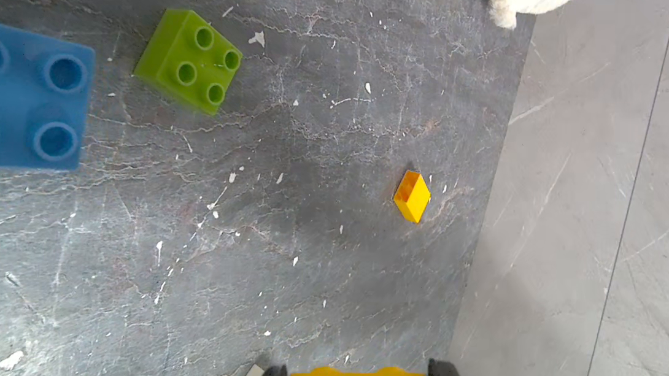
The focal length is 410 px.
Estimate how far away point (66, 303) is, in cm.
17.1
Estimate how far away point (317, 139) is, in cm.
27.8
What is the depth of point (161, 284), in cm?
20.4
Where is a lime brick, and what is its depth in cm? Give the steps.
Pixel: (189, 60)
Edge pixels: (173, 96), (209, 25)
Apparent size = sqrt((209 - 173)**2 + (96 - 25)**2) = 80 px
Actual size ~ 3.2 cm
Distance = focal length * actual size / apparent size = 410 * 3.2 / 80 = 16.4 cm
